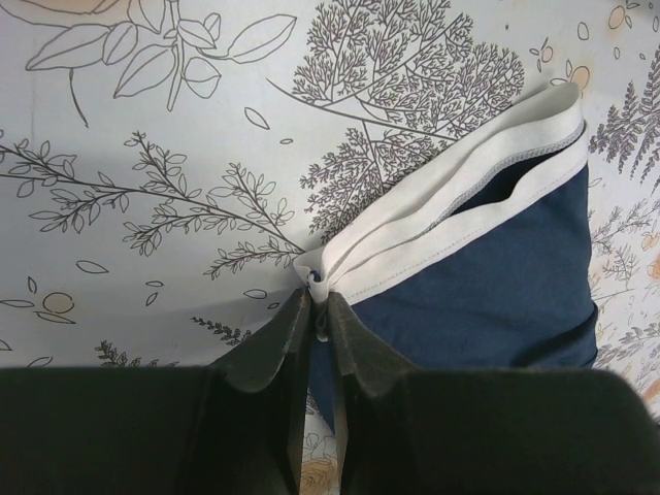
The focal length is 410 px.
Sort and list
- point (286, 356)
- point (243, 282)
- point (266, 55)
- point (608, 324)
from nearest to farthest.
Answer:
1. point (286, 356)
2. point (266, 55)
3. point (243, 282)
4. point (608, 324)

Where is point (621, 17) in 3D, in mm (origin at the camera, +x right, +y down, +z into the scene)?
(116, -91, 155)

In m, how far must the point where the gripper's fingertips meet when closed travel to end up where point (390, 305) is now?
0.034

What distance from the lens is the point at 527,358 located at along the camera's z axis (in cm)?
22.1

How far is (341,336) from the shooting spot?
0.098 meters

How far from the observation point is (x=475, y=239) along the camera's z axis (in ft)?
0.543

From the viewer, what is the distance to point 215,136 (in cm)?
11.1

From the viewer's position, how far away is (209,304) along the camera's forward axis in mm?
135

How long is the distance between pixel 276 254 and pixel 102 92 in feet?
0.224

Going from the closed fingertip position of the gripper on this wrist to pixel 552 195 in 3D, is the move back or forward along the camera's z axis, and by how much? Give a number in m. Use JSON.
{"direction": "forward", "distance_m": 0.022}

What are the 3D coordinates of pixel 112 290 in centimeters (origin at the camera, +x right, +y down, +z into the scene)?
(-6.2, 1.1, 11.8)

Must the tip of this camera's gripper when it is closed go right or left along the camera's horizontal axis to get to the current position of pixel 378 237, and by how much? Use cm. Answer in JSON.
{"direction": "right", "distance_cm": 2.2}

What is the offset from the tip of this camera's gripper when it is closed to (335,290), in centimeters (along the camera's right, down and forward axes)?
(0.6, -0.4, 0.1)

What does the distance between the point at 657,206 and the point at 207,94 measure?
265 millimetres

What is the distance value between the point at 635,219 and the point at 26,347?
29.6 cm

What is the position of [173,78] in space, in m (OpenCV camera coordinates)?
(-0.037, -0.043, 0.100)

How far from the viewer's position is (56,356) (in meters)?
0.120

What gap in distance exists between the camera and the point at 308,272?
14.4 cm

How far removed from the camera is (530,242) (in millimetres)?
179

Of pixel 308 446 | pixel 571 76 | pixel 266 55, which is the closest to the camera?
pixel 266 55

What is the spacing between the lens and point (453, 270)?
16.7 centimetres

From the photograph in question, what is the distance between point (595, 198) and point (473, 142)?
0.331 feet

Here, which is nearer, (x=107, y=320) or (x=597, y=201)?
(x=107, y=320)

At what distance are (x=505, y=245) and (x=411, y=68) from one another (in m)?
0.089

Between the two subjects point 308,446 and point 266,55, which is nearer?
point 266,55

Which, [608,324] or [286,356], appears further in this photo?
[608,324]

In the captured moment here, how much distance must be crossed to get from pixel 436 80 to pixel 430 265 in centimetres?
6.8
